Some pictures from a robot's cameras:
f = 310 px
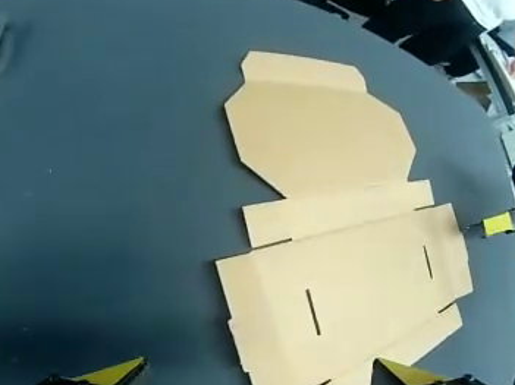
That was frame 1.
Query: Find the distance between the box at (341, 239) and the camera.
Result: 12 inches
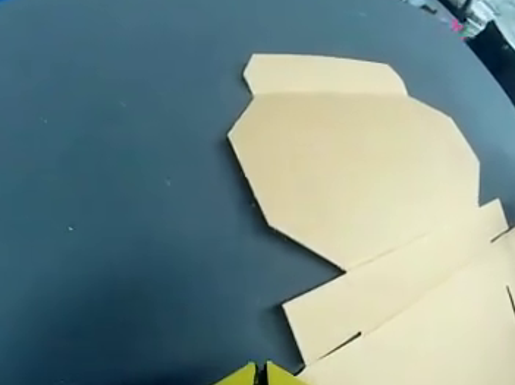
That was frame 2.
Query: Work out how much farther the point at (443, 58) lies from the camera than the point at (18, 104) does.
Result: 10 inches
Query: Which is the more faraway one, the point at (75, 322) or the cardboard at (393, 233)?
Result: The cardboard at (393, 233)
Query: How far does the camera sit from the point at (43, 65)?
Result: 8 inches
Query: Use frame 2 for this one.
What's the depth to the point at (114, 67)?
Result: 8 inches
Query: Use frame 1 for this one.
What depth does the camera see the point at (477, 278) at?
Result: 16 inches
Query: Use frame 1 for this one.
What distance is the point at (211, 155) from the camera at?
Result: 11 inches
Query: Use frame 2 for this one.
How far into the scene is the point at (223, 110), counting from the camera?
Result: 8 inches
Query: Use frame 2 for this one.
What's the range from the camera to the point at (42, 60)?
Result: 8 inches
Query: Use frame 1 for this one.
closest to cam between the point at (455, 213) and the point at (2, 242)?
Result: The point at (2, 242)
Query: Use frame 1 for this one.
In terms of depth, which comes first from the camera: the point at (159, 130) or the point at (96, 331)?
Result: The point at (96, 331)
